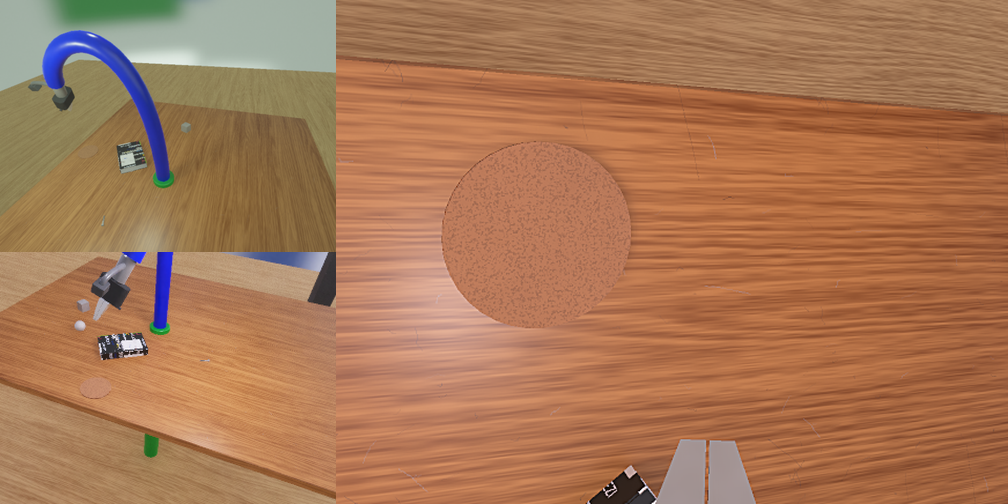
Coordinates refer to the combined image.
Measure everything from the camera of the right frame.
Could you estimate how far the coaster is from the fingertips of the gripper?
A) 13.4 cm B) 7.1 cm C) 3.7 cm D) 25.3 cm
D
